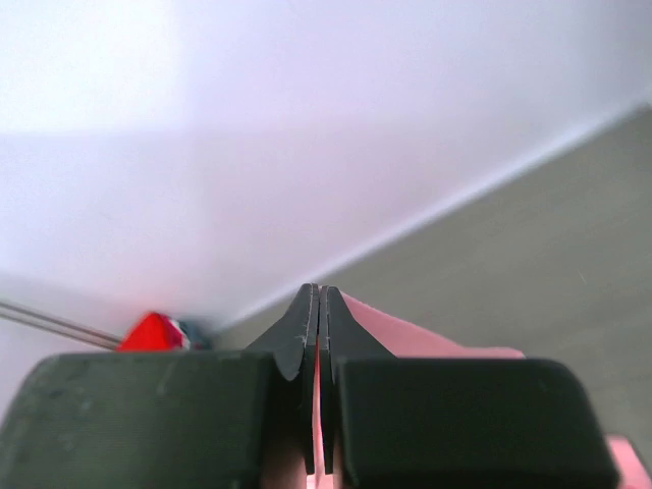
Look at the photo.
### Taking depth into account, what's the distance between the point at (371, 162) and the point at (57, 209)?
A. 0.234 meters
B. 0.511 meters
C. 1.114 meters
B

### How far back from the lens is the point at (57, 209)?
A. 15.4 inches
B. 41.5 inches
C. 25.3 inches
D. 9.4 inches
C

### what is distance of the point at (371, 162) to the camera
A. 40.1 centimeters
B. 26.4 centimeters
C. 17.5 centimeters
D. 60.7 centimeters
D

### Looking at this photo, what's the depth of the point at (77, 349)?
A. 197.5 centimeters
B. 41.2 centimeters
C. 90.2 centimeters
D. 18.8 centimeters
C

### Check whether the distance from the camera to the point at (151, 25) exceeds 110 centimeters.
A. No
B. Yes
A

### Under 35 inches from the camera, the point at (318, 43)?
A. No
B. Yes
B

